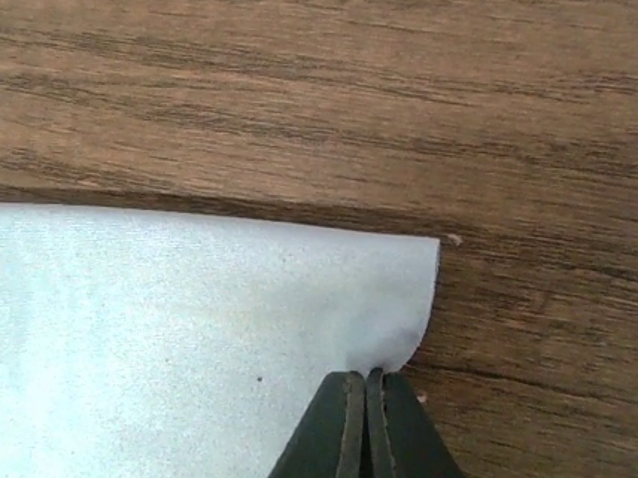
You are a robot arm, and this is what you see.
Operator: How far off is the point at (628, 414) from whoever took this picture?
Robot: 3.6 in
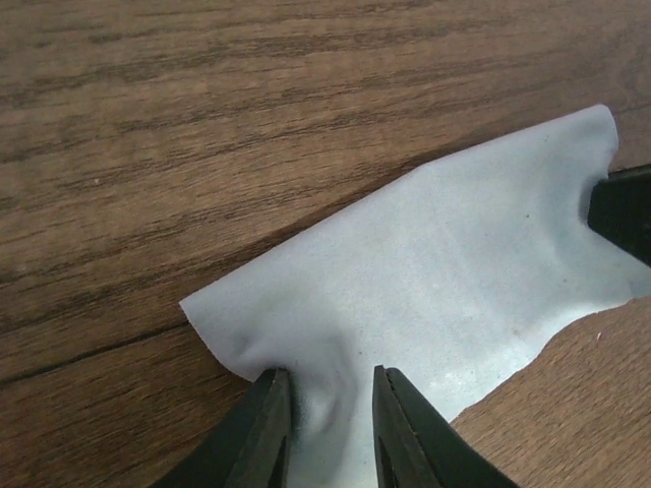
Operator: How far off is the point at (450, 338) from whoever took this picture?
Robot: 4.5 in
